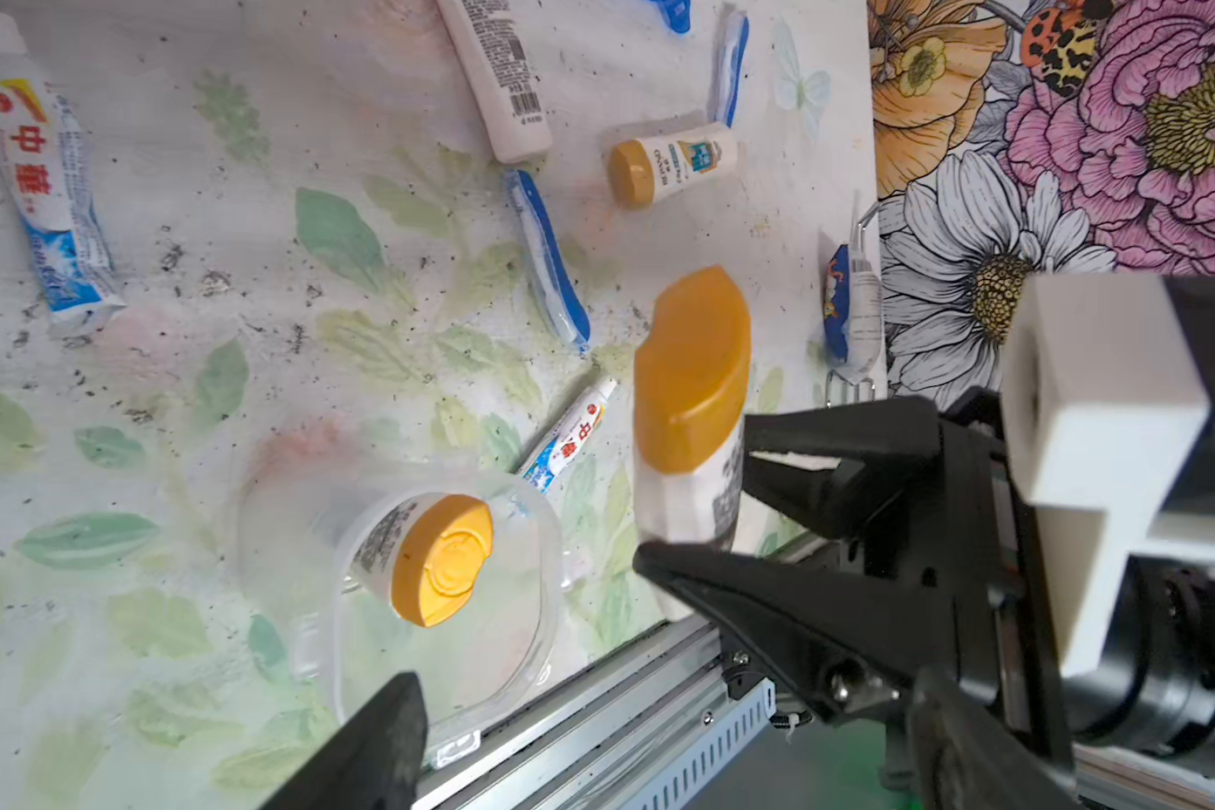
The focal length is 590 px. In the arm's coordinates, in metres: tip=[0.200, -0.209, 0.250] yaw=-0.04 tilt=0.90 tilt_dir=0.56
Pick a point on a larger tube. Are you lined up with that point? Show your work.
Larger tube: at (42, 169)
Where the gripper would land, going straight down: (286, 492)
Gap right in the picture: about -0.073 m
Gap up in the picture: about 0.116 m
Picture right, in the arm's axes = (cos(yaw), sin(yaw)) = (cos(-0.04), sin(-0.04)) = (0.999, -0.040)
Picture up, in the arm's axes = (-sin(yaw), cos(yaw)) = (0.040, 0.999)
Move = gap right * picture right + gap up * picture up = -0.073 * (0.999, -0.040) + 0.116 * (0.040, 0.999) = (-0.068, 0.119) m
New position = tip + move = (0.200, -0.209) + (-0.068, 0.119) = (0.132, -0.090) m
Distance to move = sqrt((-0.068)^2 + 0.119^2) = 0.137 m
Lined up (within 0.02 m)? 0.137 >= 0.02, so no
